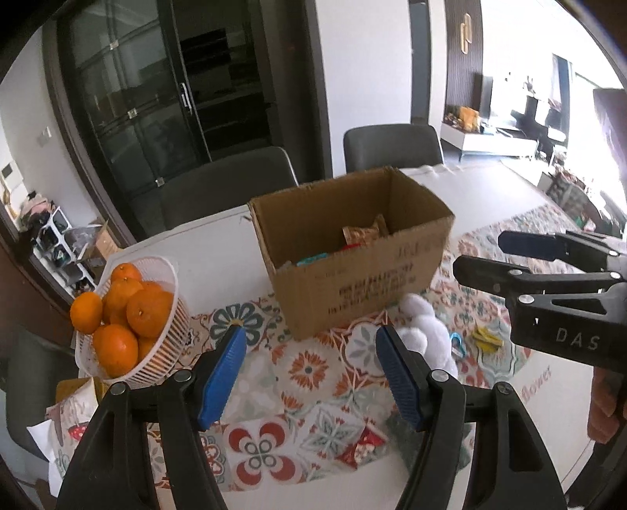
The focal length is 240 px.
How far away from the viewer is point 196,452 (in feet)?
0.147

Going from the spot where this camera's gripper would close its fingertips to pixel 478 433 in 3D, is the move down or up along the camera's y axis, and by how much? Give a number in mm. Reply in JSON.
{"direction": "down", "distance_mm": 26}

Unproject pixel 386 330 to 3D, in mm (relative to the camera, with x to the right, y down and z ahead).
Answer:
(36, 30, 107)

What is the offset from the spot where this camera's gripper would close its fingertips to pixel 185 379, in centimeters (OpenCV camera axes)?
(-4.5, 0.6, -5.8)

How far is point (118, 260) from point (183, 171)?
99.2 centimetres

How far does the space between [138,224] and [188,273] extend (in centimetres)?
140.3

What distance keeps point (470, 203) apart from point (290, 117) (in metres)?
1.301

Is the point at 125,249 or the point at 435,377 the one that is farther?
the point at 125,249

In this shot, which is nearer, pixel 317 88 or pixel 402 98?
pixel 317 88

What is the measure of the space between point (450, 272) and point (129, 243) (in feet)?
6.095

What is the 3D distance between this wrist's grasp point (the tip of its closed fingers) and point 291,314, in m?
0.149

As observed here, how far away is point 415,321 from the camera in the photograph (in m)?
0.289

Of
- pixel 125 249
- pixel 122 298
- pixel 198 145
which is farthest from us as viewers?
pixel 198 145

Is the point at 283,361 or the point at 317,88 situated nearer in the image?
the point at 283,361

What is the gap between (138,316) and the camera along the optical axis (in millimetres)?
259

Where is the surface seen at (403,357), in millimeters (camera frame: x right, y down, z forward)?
(38, 36, 88)

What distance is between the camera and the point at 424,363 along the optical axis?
0.084m

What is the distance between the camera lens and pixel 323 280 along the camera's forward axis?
0.823ft

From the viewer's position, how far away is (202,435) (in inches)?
9.81

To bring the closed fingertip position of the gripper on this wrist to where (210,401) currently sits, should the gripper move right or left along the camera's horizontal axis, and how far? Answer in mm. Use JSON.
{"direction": "left", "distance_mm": 35}

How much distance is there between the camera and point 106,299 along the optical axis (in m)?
0.302

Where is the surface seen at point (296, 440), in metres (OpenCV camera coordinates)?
(-0.018, 0.217, 0.246)

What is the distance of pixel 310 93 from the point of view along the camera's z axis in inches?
48.20

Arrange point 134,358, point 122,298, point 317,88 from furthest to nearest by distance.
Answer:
point 317,88, point 122,298, point 134,358

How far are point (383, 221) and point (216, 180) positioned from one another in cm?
42.3

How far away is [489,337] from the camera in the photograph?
0.275 meters

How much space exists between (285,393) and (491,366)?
308 mm
